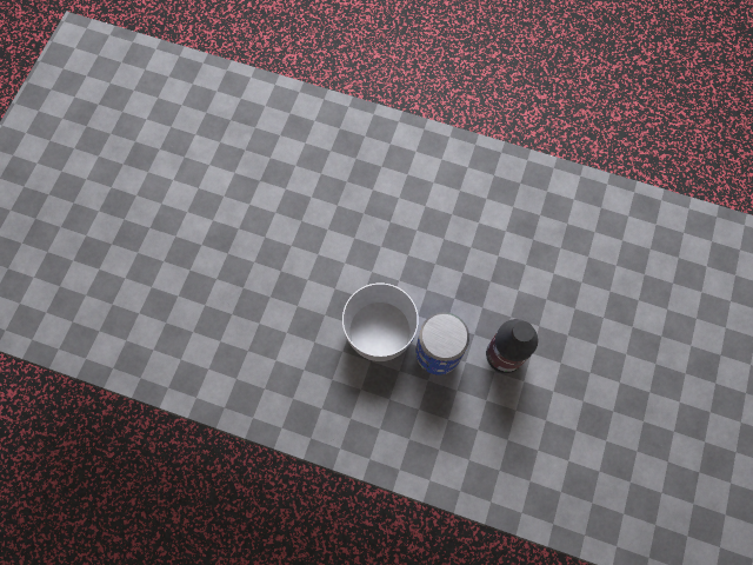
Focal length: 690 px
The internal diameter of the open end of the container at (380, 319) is 11.3 centimetres.
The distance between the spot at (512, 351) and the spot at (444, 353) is 9.9 centimetres.
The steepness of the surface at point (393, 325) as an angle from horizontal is 0 deg.
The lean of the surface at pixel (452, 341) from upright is 90 deg.
